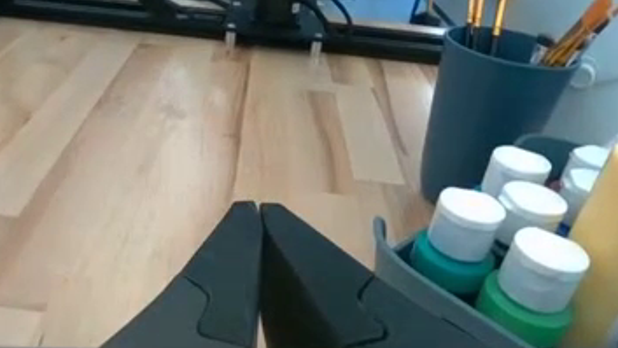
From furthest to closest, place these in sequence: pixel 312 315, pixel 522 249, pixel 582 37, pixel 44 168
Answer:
pixel 44 168 → pixel 582 37 → pixel 522 249 → pixel 312 315

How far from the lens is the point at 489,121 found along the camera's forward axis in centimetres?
39.8

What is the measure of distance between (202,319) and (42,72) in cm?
56.3

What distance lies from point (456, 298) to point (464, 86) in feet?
0.648

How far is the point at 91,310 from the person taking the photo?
0.964 ft

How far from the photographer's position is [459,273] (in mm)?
255

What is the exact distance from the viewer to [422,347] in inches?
2.42

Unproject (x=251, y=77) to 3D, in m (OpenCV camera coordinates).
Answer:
(-0.064, -0.105, 0.615)

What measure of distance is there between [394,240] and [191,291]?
0.342 meters

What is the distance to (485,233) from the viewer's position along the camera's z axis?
0.247 metres

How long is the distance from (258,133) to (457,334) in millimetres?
448

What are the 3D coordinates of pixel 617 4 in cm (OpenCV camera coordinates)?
(19.9, -11.2, 40.9)

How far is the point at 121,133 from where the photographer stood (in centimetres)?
46.5

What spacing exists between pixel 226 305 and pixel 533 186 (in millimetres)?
241

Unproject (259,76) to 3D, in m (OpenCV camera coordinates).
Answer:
(-0.056, -0.108, 0.624)

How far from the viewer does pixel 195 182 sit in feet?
1.382

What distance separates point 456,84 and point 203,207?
19.1 centimetres

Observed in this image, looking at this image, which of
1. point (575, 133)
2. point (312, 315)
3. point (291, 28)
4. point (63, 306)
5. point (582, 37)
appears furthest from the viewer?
point (291, 28)

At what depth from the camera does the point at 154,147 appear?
45.5 cm

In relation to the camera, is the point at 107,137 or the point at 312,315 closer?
the point at 312,315

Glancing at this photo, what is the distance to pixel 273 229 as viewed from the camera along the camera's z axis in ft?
0.303

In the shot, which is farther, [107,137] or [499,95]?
[107,137]

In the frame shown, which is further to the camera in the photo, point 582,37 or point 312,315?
point 582,37
